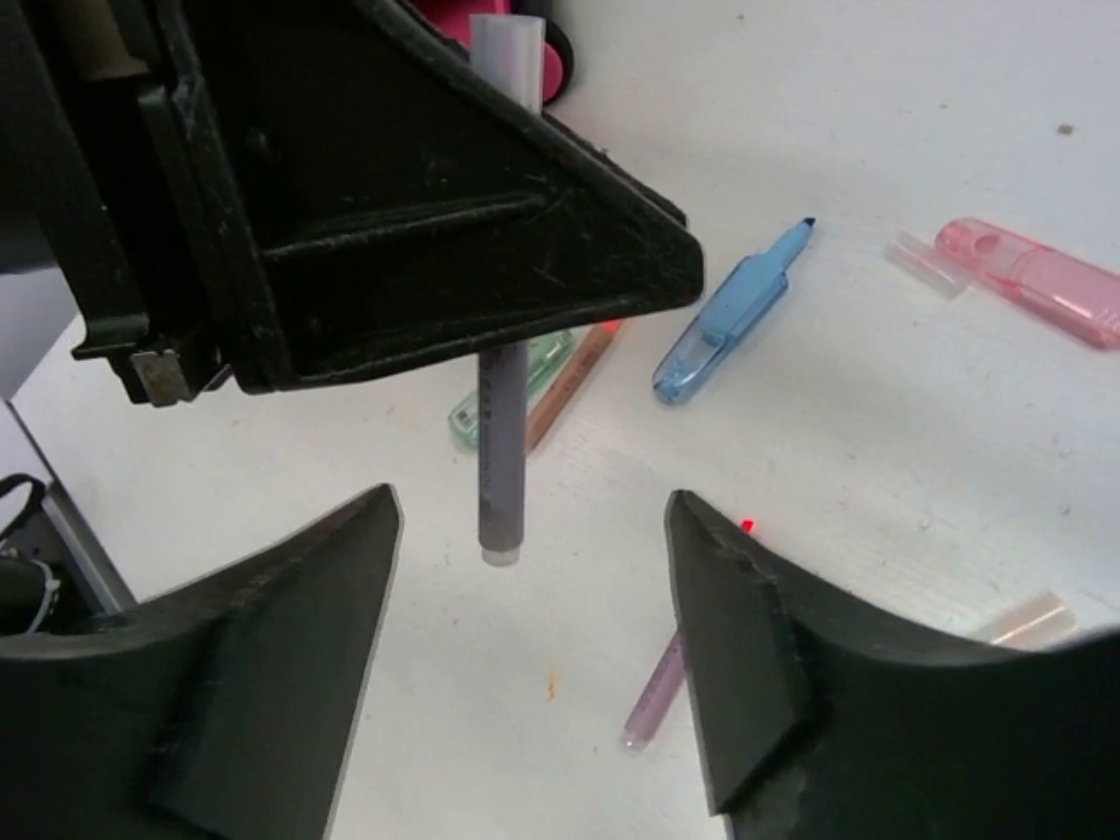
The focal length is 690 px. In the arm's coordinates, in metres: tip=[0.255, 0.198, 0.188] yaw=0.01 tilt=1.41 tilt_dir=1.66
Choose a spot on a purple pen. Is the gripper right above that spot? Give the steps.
Purple pen: at (667, 681)
Where the gripper would land: (724, 648)
Offset right in the picture ~ -0.023 m
Offset up in the picture ~ -0.012 m
Picture right, in the arm's axes = (cos(yaw), sin(yaw)) = (cos(0.01), sin(0.01)) = (1.000, 0.010)
Picture up, in the arm's axes = (-sin(yaw), cos(yaw)) = (-0.010, 1.000)
Move = offset right * picture right + offset up * picture up = -0.023 * (1.000, 0.010) + (-0.012) * (-0.010, 1.000) = (-0.023, -0.012) m
New position = tip + move = (0.255, 0.198) + (-0.023, -0.012) = (0.232, 0.186) m
Distance to move = sqrt((-0.023)**2 + (-0.012)**2) = 0.026 m
Lined up (within 0.02 m)? 0.026 >= 0.02, so no
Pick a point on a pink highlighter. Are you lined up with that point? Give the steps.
Pink highlighter: at (1071, 293)
Where the gripper would land: (724, 648)
Offset right in the picture ~ 0.157 m
Offset up in the picture ~ 0.121 m
Picture right, in the arm's axes = (cos(yaw), sin(yaw)) = (cos(0.01), sin(0.01)) = (1.000, 0.010)
Picture up, in the arm's axes = (-sin(yaw), cos(yaw)) = (-0.010, 1.000)
Move = offset right * picture right + offset up * picture up = 0.157 * (1.000, 0.010) + 0.121 * (-0.010, 1.000) = (0.156, 0.123) m
New position = tip + move = (0.255, 0.198) + (0.156, 0.123) = (0.411, 0.321) m
Distance to move = sqrt(0.156**2 + 0.123**2) = 0.199 m
Lined up (within 0.02 m)? 0.199 >= 0.02, so no
